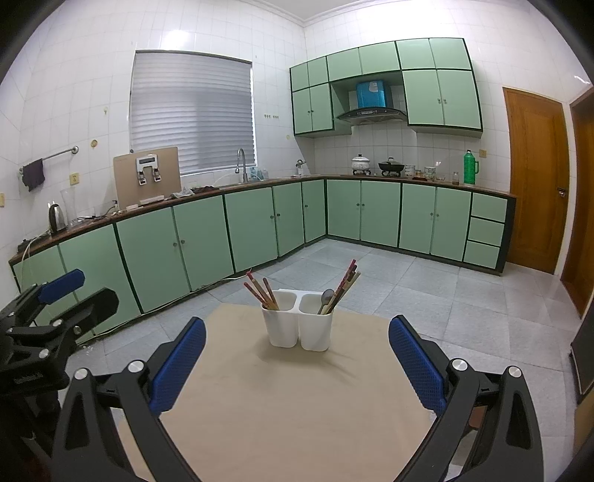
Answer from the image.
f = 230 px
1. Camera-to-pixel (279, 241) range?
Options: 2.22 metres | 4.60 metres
2.22 metres
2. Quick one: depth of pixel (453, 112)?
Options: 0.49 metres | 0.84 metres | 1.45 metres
1.45 metres
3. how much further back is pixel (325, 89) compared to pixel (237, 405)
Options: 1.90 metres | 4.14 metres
1.90 metres
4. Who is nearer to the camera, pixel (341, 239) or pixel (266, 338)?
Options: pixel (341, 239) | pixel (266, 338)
pixel (266, 338)
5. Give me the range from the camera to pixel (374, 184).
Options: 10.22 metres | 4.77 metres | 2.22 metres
2.22 metres
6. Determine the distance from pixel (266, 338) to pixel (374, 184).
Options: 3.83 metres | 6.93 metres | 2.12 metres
2.12 metres
